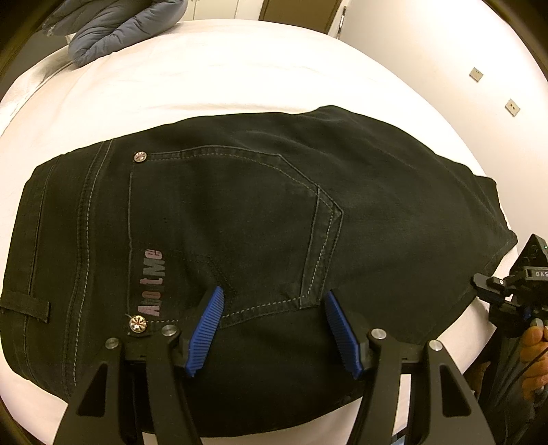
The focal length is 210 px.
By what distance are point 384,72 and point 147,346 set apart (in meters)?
0.91

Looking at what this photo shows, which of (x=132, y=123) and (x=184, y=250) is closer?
(x=184, y=250)

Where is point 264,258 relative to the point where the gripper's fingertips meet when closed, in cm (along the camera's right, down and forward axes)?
(-0.6, -1.9, 0.6)

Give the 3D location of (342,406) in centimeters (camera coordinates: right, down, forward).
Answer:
(4.5, 11.3, 9.8)

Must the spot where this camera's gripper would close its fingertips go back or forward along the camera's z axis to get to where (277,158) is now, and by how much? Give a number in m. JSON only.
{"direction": "forward", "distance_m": 0.033}

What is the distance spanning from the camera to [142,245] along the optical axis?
123mm

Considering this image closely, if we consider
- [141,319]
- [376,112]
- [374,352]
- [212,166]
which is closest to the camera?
[374,352]

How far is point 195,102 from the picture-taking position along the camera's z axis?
210 millimetres

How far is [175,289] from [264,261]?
6.1 cm

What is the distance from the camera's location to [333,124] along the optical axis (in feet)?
0.64

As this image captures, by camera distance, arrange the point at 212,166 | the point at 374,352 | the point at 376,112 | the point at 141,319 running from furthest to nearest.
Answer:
the point at 376,112 → the point at 212,166 → the point at 141,319 → the point at 374,352

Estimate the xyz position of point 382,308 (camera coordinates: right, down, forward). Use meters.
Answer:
(0.083, 0.057, 0.139)

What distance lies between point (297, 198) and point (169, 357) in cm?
12.8

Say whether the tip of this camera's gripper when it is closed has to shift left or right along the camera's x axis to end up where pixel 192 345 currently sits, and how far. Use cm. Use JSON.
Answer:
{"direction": "left", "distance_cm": 3.2}

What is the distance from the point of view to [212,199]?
0.14 m

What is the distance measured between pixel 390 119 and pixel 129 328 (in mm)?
447

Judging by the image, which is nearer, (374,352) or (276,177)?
(374,352)

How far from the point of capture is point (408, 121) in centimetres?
32.3

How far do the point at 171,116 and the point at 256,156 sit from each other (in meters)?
0.13

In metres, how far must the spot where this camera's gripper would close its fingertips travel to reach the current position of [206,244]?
0.05

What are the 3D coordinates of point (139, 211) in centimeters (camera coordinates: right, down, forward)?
(-9.6, -1.6, 12.6)

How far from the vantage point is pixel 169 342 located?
2.70 inches

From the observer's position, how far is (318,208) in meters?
0.15

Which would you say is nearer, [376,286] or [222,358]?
[222,358]

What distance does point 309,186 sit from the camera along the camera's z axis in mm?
159

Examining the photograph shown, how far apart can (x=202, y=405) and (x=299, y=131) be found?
23.4 centimetres

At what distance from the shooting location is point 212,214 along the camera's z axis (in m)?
0.14
